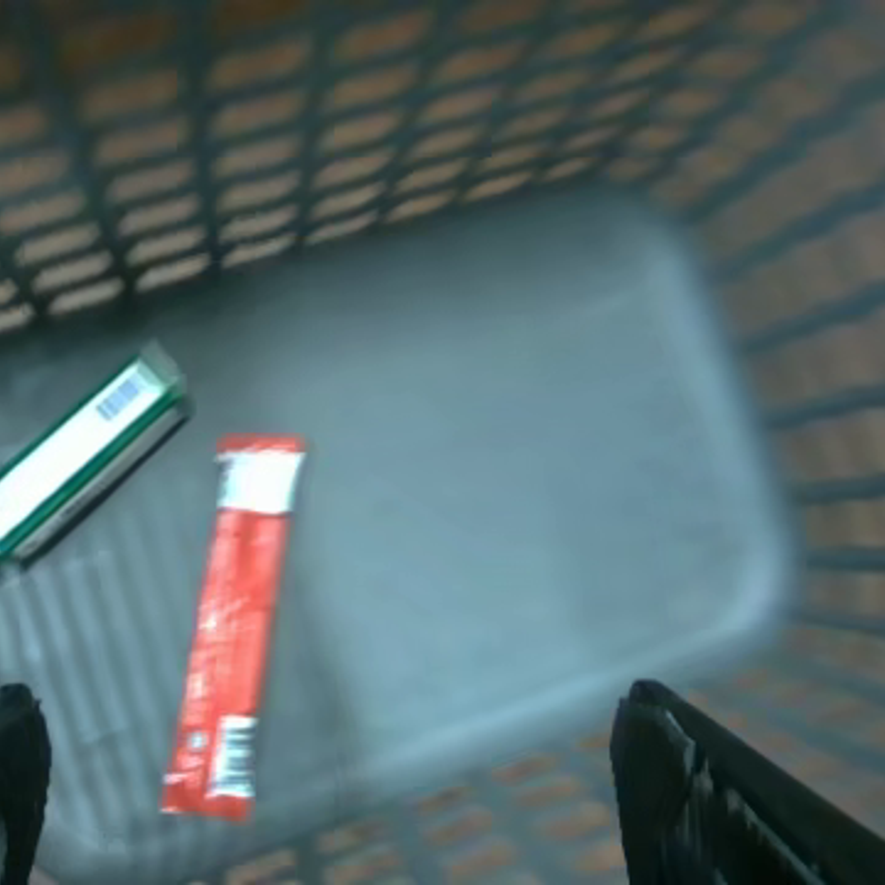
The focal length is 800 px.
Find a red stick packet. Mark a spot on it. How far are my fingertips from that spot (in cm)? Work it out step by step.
Where the fingertips would meet: at (329, 727), depth ≈ 9.5 cm
Red stick packet: at (212, 787), depth ≈ 31.9 cm
Ahead = object depth - fingertip depth = 31.9 - 9.5 = 22.4 cm
Right of the fingertips ≈ -4.9 cm
Down from the fingertips ≈ 10.4 cm
Distance = √(ahead² + right² + down²) = √(22.4² + (-4.9)² + 10.4²) = 25.2 cm
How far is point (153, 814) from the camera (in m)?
0.316
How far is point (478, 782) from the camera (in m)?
0.316
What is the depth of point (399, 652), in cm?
33.6
